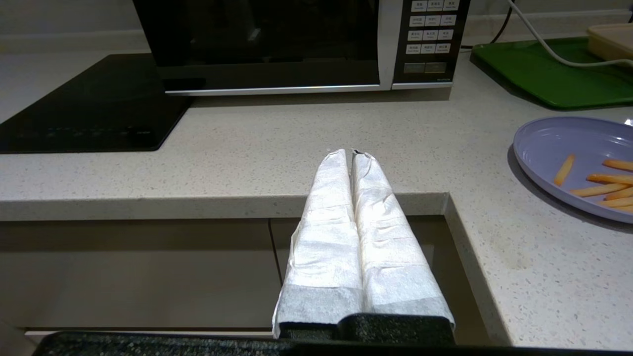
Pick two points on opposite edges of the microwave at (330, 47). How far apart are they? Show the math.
True span ≈ 47.7 cm
Edge pixels: (150, 47), (459, 47)
Apparent span = 459 − 150 = 309 px
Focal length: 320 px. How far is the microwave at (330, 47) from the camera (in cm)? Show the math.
Depth = focal length × true span ÷ apparent span = 320 × 47.7 ÷ 309 = 49.4 cm
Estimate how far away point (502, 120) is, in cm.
48.3
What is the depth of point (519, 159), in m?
0.373
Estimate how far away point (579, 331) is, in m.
0.242
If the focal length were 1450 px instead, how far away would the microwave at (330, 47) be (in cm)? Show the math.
Depth = focal length × true span ÷ apparent span = 1450 × 47.7 ÷ 309 = 223.8 cm
